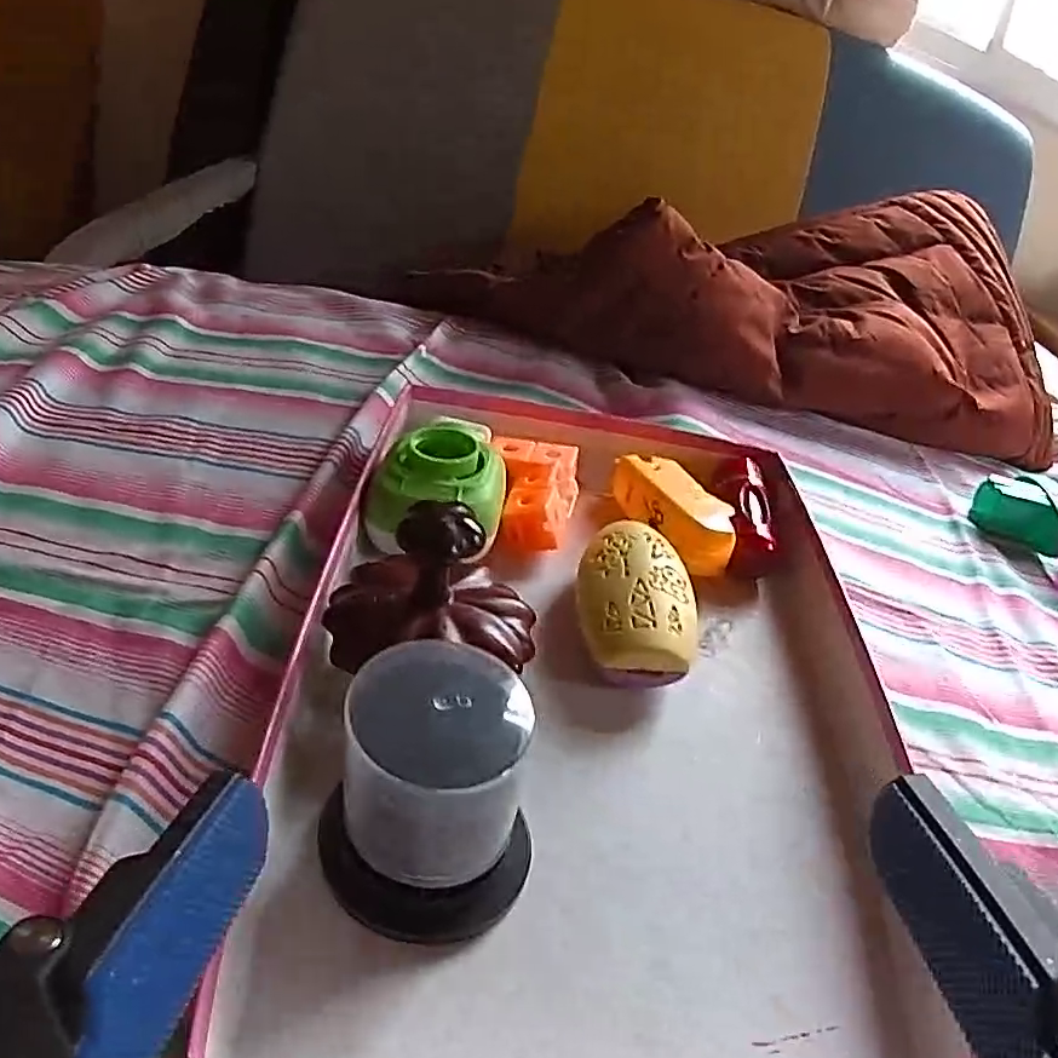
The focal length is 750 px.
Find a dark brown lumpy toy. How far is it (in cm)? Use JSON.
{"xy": [421, 592], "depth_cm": 21.4}
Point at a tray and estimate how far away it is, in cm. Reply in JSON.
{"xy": [703, 953], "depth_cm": 18.4}
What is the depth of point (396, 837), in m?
0.153
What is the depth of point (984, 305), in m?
0.575
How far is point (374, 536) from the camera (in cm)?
27.4
